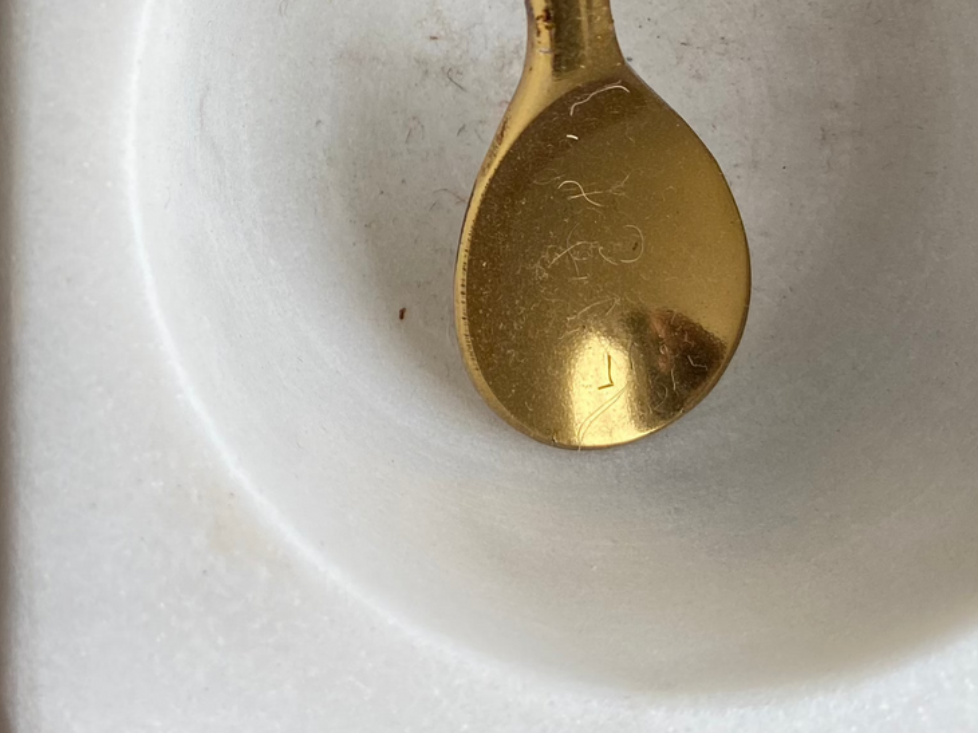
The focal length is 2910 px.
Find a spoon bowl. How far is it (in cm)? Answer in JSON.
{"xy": [598, 264], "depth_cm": 17.0}
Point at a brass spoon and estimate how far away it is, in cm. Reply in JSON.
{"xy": [580, 126], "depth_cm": 16.8}
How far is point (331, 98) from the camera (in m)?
0.181
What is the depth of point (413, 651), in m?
0.157
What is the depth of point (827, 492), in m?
0.170
